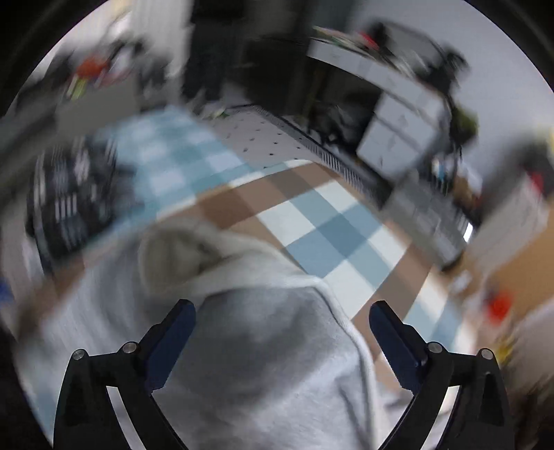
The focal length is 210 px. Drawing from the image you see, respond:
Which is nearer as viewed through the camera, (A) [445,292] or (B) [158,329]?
(B) [158,329]

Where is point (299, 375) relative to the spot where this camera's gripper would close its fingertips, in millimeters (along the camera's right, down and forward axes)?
(15, 75, 18)

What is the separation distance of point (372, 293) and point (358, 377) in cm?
10.0

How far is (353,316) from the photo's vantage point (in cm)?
20.4

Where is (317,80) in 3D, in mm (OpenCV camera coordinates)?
(232, -965, 1037)

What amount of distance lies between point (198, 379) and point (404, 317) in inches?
9.26

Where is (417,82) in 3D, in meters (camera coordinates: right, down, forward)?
(0.617, -0.697, 0.614)

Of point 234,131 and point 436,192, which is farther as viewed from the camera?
point 234,131

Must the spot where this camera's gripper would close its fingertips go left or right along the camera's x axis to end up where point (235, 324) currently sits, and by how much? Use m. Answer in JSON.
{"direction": "left", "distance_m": 0.039}

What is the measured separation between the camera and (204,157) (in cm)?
39.8

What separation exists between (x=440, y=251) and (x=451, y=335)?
27.01 inches

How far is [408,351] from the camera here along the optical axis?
0.208 feet

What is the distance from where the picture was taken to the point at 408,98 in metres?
0.689

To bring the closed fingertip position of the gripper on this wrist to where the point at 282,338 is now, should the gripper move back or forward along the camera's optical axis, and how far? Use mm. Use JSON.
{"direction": "forward", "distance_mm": 39}

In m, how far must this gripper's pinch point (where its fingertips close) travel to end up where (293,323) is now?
0.062

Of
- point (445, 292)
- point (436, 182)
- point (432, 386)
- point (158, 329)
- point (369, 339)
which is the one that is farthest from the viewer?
point (436, 182)

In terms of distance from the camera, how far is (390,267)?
0.261 metres

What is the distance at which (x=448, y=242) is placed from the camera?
69.1 centimetres

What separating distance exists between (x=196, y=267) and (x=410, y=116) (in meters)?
1.050

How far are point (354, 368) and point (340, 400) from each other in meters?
0.035

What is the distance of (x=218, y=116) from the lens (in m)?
1.118

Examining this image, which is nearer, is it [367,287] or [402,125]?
[367,287]

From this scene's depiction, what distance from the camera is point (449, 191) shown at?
0.635 meters

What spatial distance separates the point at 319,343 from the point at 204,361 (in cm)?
9.7

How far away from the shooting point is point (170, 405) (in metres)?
0.121

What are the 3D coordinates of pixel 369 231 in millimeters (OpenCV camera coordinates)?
(128, -9, 289)

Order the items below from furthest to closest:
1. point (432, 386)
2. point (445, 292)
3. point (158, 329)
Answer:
1. point (445, 292)
2. point (158, 329)
3. point (432, 386)
